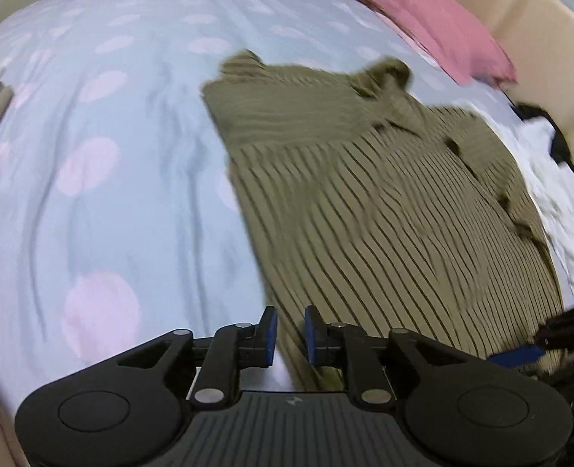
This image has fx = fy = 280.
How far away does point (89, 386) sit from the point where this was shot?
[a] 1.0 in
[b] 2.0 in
[b] 2.0 in
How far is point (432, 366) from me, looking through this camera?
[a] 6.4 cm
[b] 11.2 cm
[a] 6.4 cm
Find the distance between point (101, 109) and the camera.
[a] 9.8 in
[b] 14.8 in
[a] 9.8 in
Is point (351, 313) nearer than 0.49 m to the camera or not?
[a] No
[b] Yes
[b] Yes
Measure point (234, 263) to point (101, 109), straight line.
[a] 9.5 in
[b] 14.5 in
[a] 9.5 in
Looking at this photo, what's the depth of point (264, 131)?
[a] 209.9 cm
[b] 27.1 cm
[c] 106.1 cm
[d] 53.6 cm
[b] 27.1 cm
